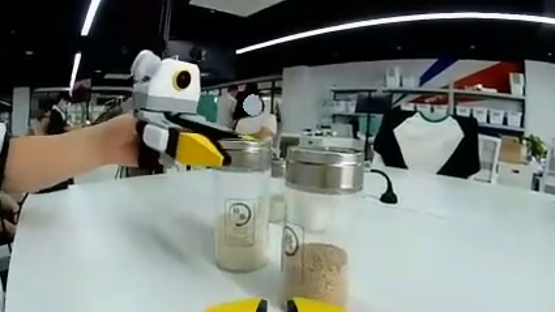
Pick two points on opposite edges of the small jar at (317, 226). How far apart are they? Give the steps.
Real span ~ 4.3 cm
Edge pixels: (285, 224), (350, 228)
Span in the image = sqrt((350 - 285)**2 + (228 - 224)**2) = 65 px
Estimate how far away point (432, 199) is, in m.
0.56
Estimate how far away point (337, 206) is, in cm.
17.0
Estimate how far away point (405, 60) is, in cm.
475.8
